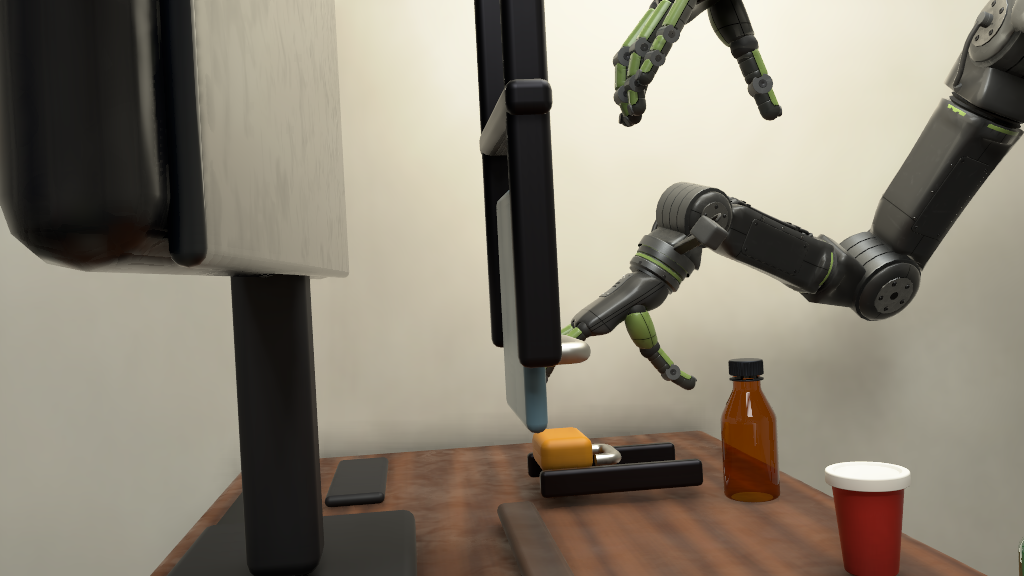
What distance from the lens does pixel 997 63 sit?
3.144 feet

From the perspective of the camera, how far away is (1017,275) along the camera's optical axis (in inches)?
50.36

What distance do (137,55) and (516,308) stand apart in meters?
0.363

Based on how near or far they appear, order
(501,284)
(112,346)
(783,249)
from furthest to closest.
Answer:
(112,346) > (783,249) > (501,284)

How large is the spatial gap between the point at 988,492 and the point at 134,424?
1.181 metres

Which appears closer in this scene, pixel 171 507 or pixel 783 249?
pixel 783 249

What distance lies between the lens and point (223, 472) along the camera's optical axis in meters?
1.151

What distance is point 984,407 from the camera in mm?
1275

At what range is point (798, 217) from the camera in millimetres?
1240

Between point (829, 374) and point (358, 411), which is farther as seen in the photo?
point (829, 374)

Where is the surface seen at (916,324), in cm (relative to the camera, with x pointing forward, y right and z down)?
(126.2, 57.4, 5.2)

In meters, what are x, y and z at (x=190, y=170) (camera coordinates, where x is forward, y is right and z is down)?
(0.276, -0.100, -0.037)

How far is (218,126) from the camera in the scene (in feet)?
1.012

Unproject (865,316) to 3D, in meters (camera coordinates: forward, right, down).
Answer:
(1.094, 0.435, 0.035)

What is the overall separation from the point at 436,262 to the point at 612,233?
0.242 metres

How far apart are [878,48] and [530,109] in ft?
2.843

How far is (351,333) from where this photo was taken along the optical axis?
116.9 cm

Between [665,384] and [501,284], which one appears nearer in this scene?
[501,284]

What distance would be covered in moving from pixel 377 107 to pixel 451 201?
15.7 centimetres

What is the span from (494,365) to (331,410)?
22.2 centimetres

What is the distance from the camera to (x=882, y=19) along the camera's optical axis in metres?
1.253

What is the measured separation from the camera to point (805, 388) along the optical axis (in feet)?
4.078

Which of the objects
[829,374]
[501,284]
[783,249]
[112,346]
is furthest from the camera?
[829,374]
